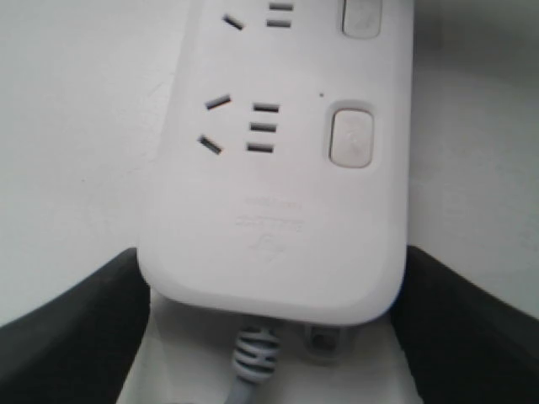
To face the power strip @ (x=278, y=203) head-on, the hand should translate 0.1 cm to the right and 3.1 cm up.
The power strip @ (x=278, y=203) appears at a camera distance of 10.2 cm.
